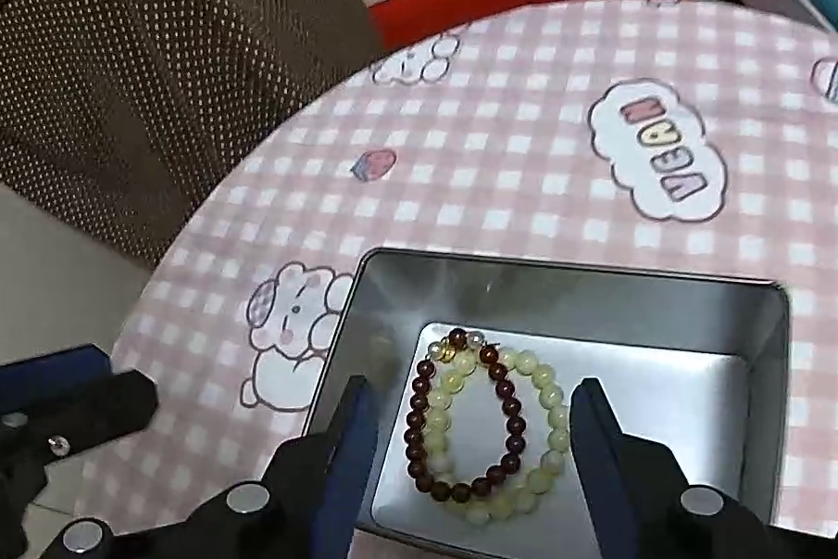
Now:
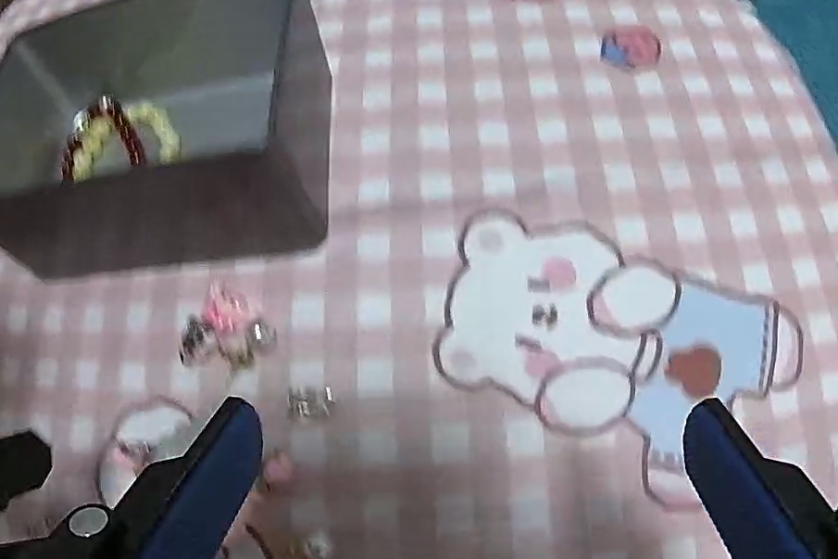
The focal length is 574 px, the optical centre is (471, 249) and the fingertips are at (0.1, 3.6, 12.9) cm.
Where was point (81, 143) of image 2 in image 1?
[434, 369]
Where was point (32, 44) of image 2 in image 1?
[398, 263]
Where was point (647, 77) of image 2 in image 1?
out of view
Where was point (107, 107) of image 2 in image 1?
[478, 343]
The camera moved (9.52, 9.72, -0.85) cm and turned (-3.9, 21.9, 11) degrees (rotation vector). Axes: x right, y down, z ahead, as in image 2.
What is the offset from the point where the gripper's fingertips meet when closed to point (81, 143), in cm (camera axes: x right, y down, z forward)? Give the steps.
Same point in image 1: (434, 369)
Lens distortion: too large to triangulate
Estimated depth ≈ 22.7 cm
Right of the camera ≈ -18.9 cm
Down from the camera ≈ -5.1 cm
Offset = (right, down, depth) - fingertips = (-18.9, -5.1, 22.7) - (0.1, 3.6, 12.9) = (-19.0, -8.7, 9.8) cm
Between the fingers? no
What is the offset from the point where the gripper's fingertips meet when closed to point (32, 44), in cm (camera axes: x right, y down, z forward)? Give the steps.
Same point in image 1: (398, 263)
Lens distortion: too large to triangulate
Estimated depth ≈ 18.9 cm
Right of the camera ≈ -19.7 cm
Down from the camera ≈ -9.2 cm
Offset = (right, down, depth) - fingertips = (-19.7, -9.2, 18.9) - (0.1, 3.6, 12.9) = (-19.8, -12.8, 6.0) cm
Between the fingers? no
